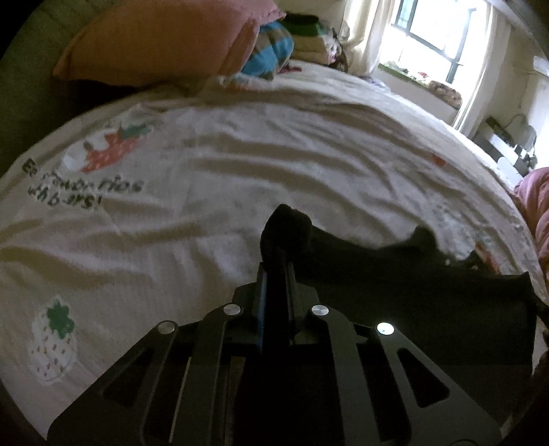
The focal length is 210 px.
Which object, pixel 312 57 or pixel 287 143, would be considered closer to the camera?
pixel 287 143

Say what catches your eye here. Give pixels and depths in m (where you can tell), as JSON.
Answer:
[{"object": "bed sheet", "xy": [240, 165], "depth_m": 0.212}, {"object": "black garment", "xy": [412, 292], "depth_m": 0.133}, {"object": "orange-pink pillow", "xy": [165, 38]}]

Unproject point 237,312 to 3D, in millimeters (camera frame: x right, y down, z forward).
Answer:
(-14, 35, 73)

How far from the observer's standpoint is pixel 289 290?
0.281ft

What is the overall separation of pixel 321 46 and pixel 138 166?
1.510m

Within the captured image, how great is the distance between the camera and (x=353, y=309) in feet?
0.386

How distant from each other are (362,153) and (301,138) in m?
0.095

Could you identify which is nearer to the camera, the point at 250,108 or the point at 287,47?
the point at 250,108

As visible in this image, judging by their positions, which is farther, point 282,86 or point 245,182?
point 282,86

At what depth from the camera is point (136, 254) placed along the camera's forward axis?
129 mm

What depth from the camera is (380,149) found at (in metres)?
0.310

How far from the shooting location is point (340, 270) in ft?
0.432

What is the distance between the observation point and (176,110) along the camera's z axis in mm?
279

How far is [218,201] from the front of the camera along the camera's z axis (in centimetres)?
17.6

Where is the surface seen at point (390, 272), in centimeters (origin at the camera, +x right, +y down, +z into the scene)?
(9.0, 4.1, 14.3)

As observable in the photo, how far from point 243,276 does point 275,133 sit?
206 millimetres

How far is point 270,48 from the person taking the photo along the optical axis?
40.9 centimetres

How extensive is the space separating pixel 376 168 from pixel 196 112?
0.280 m
